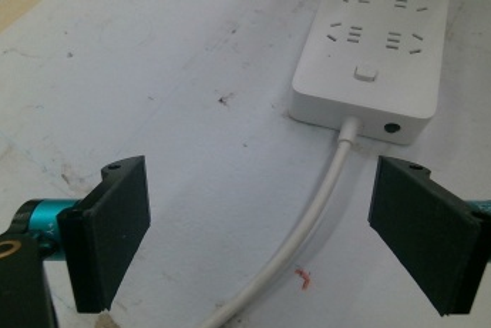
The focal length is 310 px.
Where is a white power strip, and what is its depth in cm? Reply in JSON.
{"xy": [366, 77], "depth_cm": 19.2}
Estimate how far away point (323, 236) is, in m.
0.182
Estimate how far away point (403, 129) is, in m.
0.189
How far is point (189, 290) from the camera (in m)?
0.176
